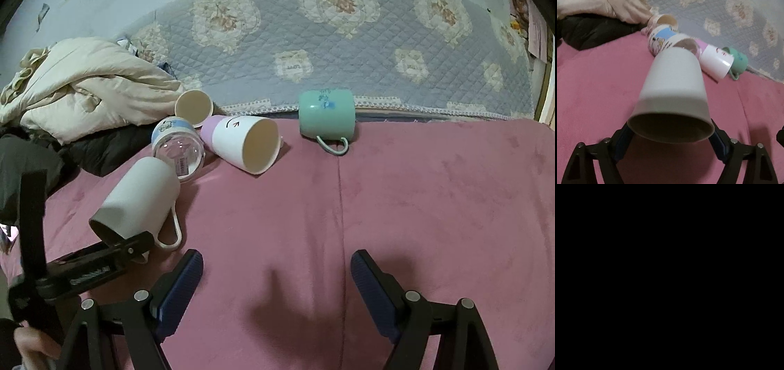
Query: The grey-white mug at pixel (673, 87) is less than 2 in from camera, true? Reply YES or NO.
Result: NO
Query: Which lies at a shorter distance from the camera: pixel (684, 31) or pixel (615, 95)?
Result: Pixel (615, 95)
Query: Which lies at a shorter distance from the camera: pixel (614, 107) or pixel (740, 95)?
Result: Pixel (614, 107)
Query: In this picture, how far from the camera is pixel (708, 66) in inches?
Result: 8.7 in
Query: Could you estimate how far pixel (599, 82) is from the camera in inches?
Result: 5.6 in
